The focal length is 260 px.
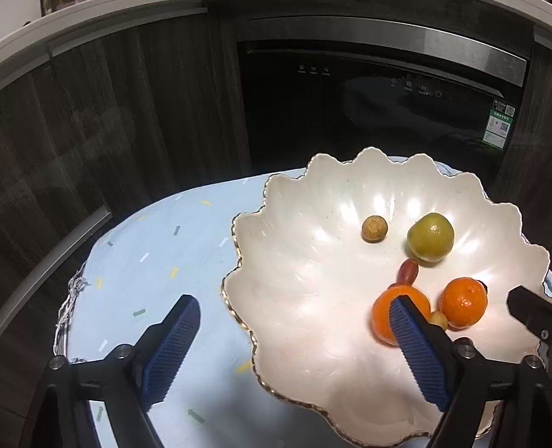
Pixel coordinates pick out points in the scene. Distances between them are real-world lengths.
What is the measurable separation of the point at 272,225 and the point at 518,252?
0.24 m

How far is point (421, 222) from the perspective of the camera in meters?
0.21

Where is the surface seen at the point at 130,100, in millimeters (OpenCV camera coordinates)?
(-283, -237, 410)

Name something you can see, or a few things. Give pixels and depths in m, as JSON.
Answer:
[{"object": "pale blue cloth", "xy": [160, 261], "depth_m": 0.271}, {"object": "dropped mandarin", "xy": [382, 316], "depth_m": 0.167}, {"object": "grape tomatoes", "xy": [408, 271], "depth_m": 0.210}]

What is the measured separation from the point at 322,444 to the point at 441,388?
0.13m

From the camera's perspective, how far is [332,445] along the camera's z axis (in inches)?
5.19

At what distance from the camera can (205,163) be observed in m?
0.65

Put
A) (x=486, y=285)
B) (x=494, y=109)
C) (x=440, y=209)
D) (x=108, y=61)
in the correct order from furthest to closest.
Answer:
(x=108, y=61)
(x=494, y=109)
(x=440, y=209)
(x=486, y=285)

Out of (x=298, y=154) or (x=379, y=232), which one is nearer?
(x=379, y=232)

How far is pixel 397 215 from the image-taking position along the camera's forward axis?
10.60 inches

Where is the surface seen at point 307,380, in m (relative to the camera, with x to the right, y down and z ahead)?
(0.018, 0.097, 0.142)

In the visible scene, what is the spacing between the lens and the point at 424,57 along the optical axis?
1.041 feet

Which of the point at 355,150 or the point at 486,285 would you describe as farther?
the point at 355,150

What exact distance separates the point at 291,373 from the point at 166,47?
22.67 inches

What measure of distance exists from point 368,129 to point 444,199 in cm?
27.7

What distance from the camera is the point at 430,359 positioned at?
0.07 m

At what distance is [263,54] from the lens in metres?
0.49

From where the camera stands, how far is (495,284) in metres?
0.18
